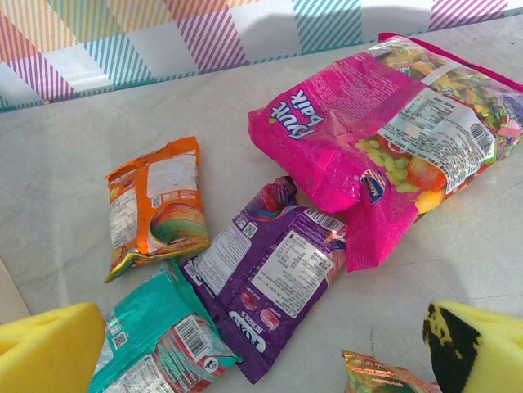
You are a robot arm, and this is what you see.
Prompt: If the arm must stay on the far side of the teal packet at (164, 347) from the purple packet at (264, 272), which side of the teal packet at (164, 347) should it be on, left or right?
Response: left

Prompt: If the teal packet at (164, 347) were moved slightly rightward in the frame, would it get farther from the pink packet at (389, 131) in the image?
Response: no

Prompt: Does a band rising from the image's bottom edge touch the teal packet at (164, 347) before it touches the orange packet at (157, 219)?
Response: yes

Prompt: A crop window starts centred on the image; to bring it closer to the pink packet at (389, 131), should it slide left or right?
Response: right

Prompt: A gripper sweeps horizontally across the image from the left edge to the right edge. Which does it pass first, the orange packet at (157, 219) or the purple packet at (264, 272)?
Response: the orange packet

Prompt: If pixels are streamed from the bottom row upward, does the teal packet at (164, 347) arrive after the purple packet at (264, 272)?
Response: no

